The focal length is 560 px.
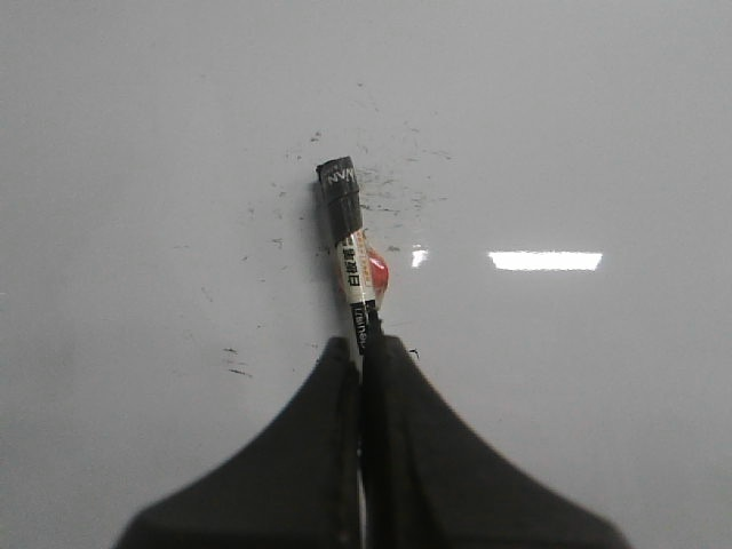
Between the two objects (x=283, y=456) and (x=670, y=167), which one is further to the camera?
(x=670, y=167)

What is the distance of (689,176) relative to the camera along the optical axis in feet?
1.082

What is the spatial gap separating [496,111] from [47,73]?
0.882 ft

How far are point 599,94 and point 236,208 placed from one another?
226 millimetres

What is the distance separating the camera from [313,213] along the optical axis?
33.1cm

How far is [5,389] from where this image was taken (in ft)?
1.049

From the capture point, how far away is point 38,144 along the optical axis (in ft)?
1.092

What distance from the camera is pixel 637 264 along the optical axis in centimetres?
32.6

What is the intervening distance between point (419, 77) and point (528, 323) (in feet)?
0.523

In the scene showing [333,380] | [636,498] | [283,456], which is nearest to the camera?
[283,456]

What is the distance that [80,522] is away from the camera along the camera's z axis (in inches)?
12.39

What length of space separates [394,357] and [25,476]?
0.306 m

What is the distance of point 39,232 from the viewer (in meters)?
0.328

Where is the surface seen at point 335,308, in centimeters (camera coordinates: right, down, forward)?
(-1.8, 3.4, 32.6)

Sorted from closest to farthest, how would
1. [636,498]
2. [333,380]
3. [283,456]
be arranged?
1. [283,456]
2. [333,380]
3. [636,498]

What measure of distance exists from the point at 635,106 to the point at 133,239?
30.6 centimetres

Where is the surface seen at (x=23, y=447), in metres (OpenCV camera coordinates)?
(-0.193, 0.111, 0.317)

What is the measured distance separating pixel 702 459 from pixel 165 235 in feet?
1.087

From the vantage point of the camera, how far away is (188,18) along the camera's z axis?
1.118 feet

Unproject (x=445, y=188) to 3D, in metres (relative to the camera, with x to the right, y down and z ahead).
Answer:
(0.046, -0.036, 0.332)

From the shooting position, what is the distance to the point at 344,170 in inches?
10.87

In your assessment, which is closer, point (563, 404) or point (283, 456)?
point (283, 456)
